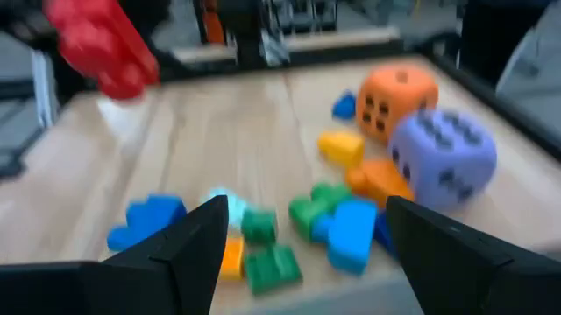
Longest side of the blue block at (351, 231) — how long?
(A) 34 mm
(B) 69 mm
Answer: (B)
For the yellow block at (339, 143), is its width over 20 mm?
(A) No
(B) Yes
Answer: (B)
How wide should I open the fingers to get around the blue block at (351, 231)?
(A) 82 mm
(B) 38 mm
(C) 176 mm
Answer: (B)
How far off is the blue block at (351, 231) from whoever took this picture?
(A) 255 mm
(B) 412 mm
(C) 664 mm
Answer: (A)
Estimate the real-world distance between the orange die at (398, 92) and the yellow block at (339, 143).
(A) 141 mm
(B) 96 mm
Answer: (B)
